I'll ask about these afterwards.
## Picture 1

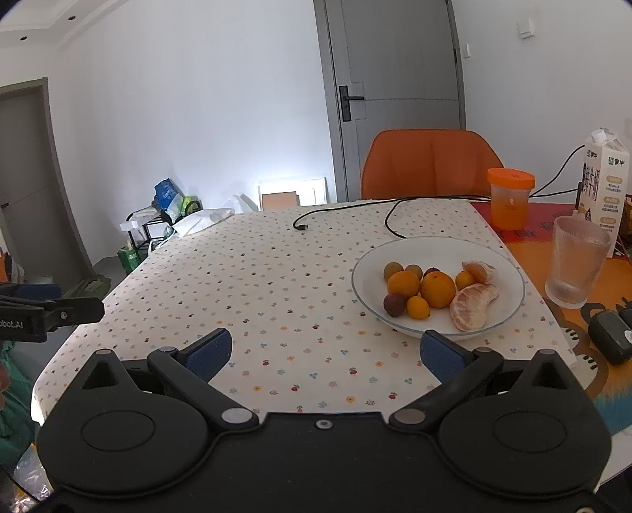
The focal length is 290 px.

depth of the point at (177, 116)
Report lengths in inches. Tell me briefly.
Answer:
67.9 inches, roughly.
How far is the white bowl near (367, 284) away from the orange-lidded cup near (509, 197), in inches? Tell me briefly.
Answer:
13.7 inches or so.
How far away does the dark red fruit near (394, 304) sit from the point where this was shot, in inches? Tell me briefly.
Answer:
Roughly 12.1 inches.
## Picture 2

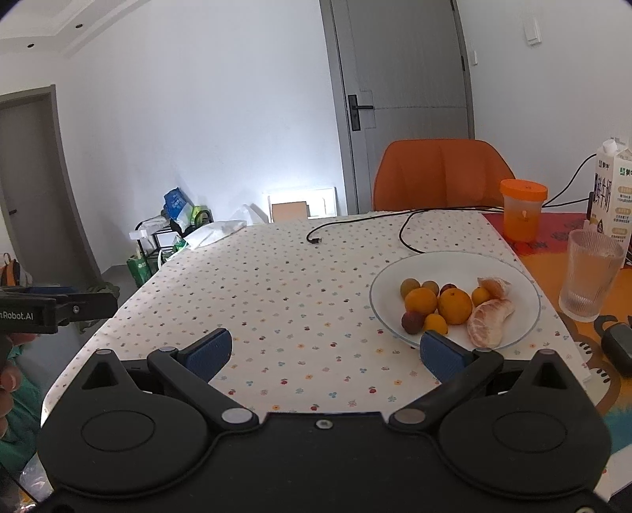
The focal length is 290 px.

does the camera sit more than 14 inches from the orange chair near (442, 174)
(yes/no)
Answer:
Yes
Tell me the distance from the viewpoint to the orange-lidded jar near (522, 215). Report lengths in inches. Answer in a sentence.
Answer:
It's 18.1 inches away.
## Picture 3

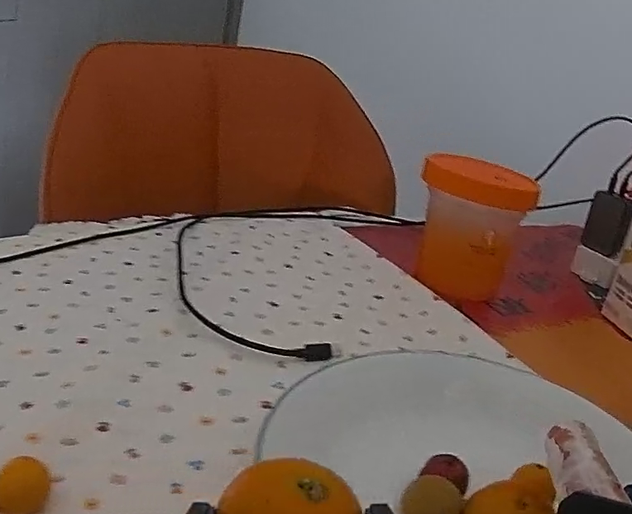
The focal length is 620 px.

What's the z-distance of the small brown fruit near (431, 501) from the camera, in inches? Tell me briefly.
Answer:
Depth: 9.3 inches.
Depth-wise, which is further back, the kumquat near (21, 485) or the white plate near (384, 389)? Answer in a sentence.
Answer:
That's the white plate.
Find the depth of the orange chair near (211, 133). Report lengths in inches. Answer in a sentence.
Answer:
I'd estimate 31.5 inches.
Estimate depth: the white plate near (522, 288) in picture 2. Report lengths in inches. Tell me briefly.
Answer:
Close to 12.0 inches.
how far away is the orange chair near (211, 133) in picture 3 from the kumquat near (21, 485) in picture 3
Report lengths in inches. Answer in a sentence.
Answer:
My estimate is 25.1 inches.
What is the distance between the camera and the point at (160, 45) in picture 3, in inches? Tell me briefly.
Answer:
Roughly 30.1 inches.
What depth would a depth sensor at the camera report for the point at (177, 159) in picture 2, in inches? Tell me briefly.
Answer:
Approximately 74.8 inches.
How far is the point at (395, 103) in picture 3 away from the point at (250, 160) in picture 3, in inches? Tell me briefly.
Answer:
Approximately 21.0 inches.
